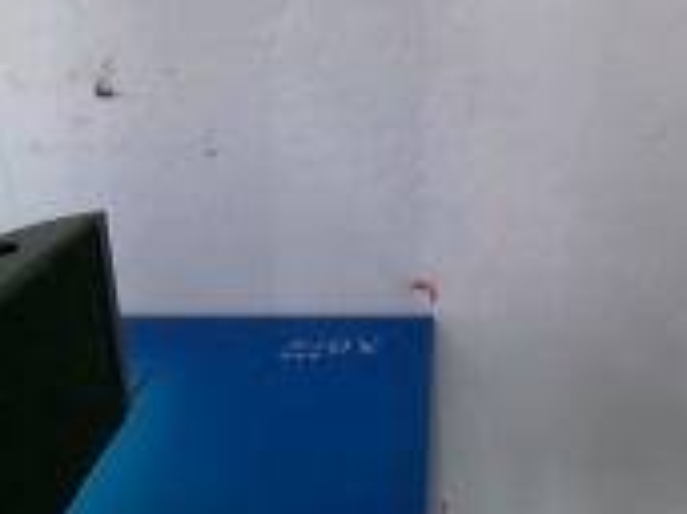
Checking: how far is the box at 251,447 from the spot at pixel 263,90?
12.8cm

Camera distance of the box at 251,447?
25.1cm

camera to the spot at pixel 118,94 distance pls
31.9cm

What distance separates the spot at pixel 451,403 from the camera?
34.4cm

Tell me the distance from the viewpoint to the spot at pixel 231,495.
22.9cm

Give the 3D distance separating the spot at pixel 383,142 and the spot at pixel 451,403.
10.7cm

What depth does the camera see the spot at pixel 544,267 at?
32.3cm

